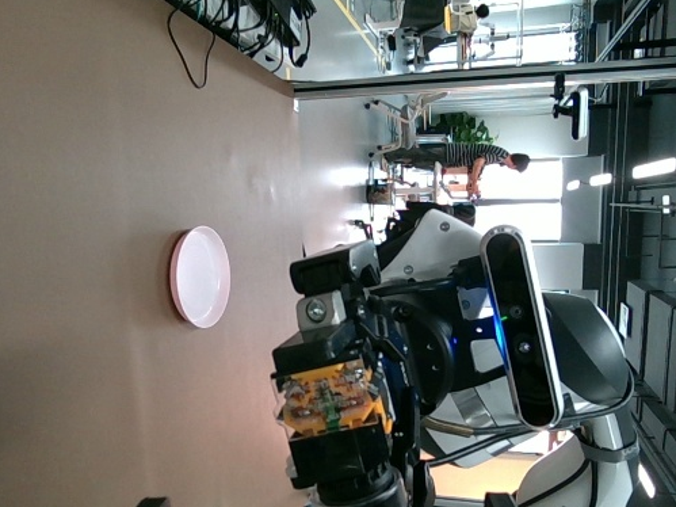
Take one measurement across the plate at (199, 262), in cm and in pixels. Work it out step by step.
Actual span ≈ 18.3 cm
Opposite edges: (199, 227), (199, 327)
Apparent span = 327 - 227 = 100 px
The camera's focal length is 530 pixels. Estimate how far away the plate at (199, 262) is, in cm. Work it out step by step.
Distance from the camera = focal length * actual span / apparent span = 530 * 18.3 / 100 = 97.0 cm
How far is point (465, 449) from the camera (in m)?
0.38
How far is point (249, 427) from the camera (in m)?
1.20
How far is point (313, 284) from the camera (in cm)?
23.0
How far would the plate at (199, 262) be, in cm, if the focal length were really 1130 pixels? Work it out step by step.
Distance from the camera = focal length * actual span / apparent span = 1130 * 18.3 / 100 = 206.8 cm
